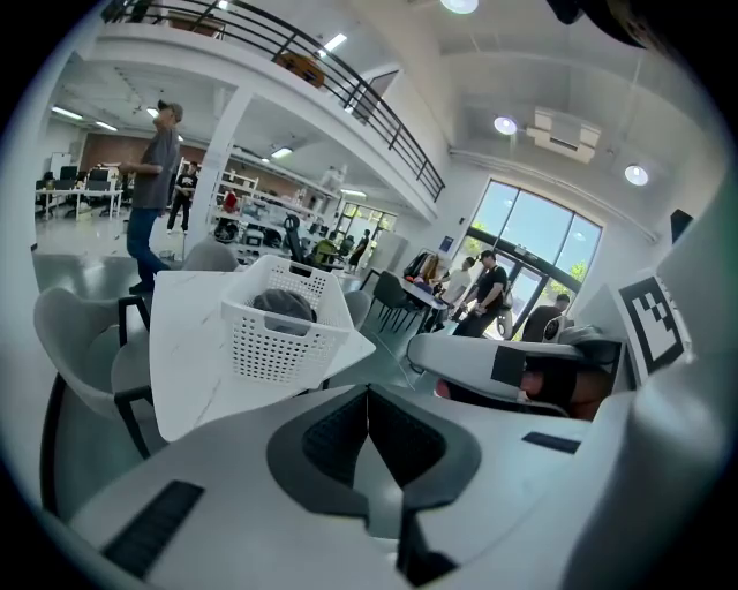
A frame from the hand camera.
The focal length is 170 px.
Find any grey clothes. Give the pixel, then the depth in m.
(281, 303), 0.4 meters
Find the distance between the surface at (294, 308) and the camera. Use m. Round it.
0.4 meters
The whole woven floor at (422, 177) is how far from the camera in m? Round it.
not in the image
